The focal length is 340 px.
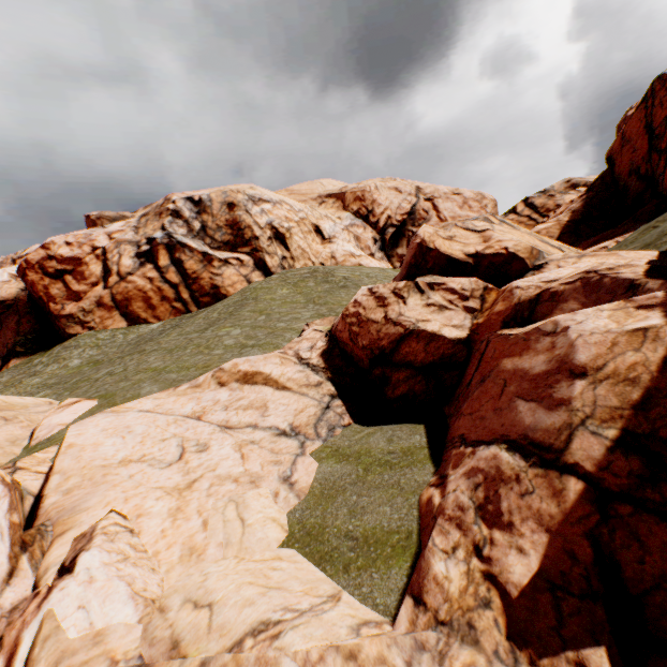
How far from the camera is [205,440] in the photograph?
10517mm

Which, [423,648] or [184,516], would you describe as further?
[184,516]

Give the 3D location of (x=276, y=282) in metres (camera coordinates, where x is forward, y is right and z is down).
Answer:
(35.07, -5.89, -5.24)

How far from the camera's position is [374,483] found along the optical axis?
333 inches

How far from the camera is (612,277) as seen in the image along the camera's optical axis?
7.50 m

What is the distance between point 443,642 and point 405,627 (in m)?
0.61

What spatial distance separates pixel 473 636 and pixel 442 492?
98.9 inches

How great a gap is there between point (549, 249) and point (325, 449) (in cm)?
1413

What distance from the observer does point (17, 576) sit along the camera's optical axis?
591 cm

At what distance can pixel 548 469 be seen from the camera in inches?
207

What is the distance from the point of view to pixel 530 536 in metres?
4.83

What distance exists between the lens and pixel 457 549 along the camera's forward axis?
526 cm

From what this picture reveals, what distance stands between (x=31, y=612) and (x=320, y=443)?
23.5 feet

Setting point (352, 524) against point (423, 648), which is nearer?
point (423, 648)

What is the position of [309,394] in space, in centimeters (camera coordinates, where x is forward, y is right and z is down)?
(1279, -91, 225)

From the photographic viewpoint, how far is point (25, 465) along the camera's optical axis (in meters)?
10.3

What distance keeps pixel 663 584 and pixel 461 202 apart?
209ft

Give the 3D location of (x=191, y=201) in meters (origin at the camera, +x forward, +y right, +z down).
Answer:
(39.33, -16.38, -15.27)

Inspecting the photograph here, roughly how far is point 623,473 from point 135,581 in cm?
778

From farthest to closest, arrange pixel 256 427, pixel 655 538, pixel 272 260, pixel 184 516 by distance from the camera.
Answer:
1. pixel 272 260
2. pixel 256 427
3. pixel 184 516
4. pixel 655 538

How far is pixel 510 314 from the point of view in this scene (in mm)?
9587

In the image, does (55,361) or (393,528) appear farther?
(55,361)

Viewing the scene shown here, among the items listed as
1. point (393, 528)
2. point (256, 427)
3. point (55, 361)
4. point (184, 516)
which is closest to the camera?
point (393, 528)
